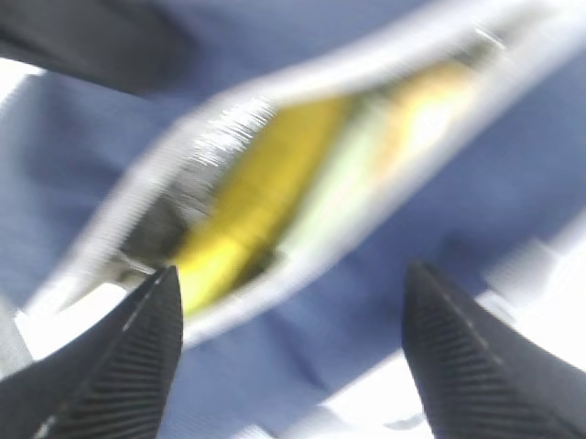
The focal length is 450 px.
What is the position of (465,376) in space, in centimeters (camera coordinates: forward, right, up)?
(8.2, 3.1, -3.1)

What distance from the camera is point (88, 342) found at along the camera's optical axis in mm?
83

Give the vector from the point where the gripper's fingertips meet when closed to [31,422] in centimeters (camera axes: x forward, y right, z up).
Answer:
(-6.3, -3.3, -0.3)

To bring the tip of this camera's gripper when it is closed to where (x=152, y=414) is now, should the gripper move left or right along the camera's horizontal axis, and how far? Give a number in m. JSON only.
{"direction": "left", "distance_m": 0.030}

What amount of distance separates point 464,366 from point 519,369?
0.012 m

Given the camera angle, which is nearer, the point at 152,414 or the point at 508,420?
the point at 508,420

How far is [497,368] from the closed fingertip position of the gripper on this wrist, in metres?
0.059

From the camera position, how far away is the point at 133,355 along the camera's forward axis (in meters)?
0.087

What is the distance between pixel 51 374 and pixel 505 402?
0.070 meters

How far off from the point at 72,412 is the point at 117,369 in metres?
0.017

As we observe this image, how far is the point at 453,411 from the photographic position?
0.290ft

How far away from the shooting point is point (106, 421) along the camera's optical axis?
74 millimetres

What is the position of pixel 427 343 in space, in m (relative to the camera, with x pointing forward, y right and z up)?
(0.101, 0.030, -0.032)

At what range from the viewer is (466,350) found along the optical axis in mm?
82

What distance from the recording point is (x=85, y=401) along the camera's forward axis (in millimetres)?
67

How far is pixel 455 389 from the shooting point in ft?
0.286

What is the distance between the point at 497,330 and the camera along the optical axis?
8.5 cm

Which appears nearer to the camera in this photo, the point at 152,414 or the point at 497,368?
the point at 497,368

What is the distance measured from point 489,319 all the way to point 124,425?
0.236ft

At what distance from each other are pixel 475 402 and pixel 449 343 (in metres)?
0.013

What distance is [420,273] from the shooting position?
0.362 feet

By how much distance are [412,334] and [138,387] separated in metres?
0.064

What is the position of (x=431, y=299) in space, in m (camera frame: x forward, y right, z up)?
(0.099, 0.030, -0.021)
